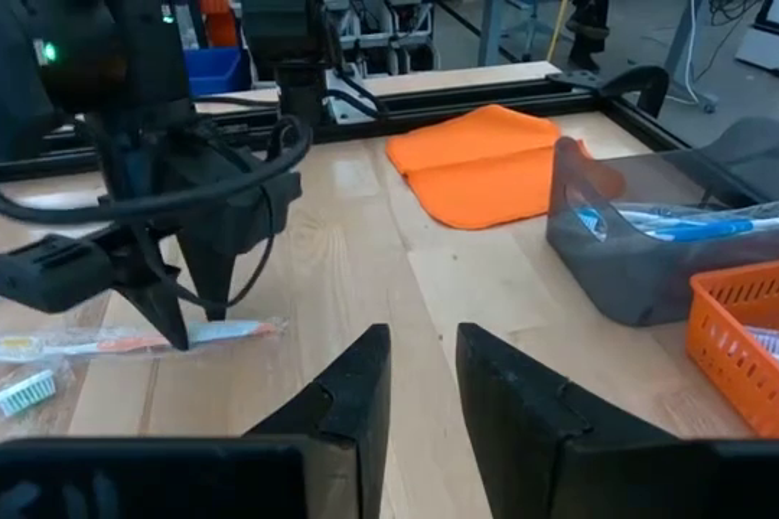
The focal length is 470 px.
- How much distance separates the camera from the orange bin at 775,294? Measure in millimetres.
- Roughly 289 millimetres from the viewpoint.
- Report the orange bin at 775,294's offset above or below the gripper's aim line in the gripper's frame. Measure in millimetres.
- It's 65 millimetres down.
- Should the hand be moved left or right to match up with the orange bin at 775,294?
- Confirmed: right.
